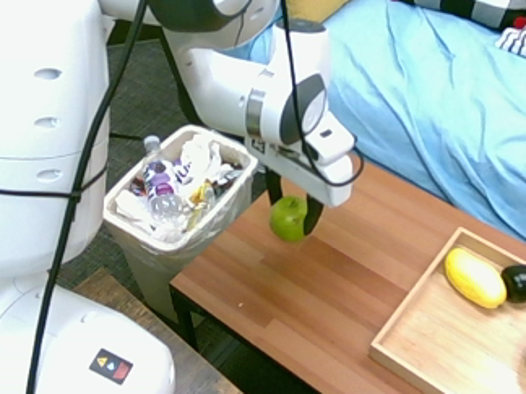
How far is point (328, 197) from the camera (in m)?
0.925
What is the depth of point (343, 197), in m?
0.924
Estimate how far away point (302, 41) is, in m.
0.812
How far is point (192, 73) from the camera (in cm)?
75.4
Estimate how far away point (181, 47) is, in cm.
69.4
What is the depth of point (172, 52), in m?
0.719
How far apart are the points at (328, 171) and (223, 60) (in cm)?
21.3
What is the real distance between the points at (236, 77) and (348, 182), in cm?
23.6
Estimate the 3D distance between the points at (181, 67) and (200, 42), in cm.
10.4
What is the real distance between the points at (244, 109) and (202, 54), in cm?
9.2
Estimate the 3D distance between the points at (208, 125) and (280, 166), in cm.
18.7
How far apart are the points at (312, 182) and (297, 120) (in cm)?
18.0
